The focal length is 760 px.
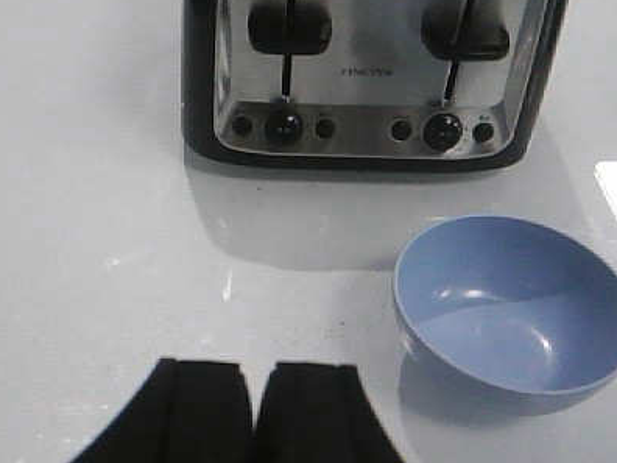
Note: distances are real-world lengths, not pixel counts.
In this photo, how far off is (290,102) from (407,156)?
0.314 ft

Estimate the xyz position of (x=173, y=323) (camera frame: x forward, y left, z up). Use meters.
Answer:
(0.478, 0.085, -0.058)

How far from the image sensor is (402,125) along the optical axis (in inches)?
22.04

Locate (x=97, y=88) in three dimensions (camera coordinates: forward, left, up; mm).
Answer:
(661, 185, 126)

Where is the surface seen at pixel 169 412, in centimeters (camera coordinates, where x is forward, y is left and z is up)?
(9.9, 1.8, -2.4)

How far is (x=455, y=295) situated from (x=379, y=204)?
0.356ft

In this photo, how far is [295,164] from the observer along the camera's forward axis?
22.71 inches

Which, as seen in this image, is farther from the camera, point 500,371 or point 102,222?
point 102,222

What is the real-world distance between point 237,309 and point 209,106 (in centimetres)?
15.2

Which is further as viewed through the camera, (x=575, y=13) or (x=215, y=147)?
(x=575, y=13)

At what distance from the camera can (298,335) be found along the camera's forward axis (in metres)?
0.479

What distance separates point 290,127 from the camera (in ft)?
1.808

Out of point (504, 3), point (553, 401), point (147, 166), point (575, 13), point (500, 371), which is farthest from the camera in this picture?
point (575, 13)

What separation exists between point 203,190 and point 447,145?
0.183m

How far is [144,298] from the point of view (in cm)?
49.1

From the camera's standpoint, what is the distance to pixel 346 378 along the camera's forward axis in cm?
11.2

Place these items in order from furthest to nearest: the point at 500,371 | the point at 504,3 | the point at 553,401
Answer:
the point at 504,3
the point at 500,371
the point at 553,401

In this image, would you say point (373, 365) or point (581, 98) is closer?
point (373, 365)

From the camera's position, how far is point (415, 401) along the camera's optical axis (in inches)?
17.77

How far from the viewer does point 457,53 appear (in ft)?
1.658

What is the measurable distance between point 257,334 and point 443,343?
0.115 meters

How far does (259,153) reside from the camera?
0.564 metres

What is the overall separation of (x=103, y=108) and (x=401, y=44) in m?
0.264
